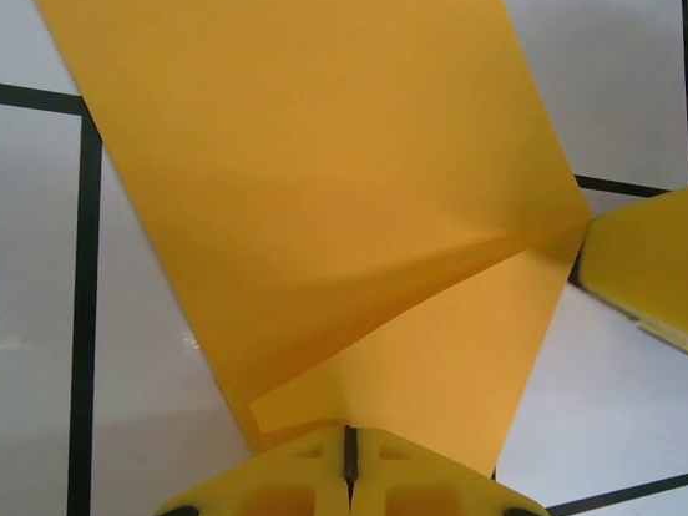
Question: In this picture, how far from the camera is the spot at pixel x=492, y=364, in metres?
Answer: The camera is 0.130m from the spot at pixel x=492, y=364.

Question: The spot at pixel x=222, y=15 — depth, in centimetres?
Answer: Approximately 11.2cm.

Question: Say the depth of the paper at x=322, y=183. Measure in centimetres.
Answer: Looks like 11.8cm.

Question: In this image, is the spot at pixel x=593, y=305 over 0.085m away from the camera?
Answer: Yes.

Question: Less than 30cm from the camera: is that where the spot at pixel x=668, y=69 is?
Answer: Yes.

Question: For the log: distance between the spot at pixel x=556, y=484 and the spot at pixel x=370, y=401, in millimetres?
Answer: Estimated: 71mm.

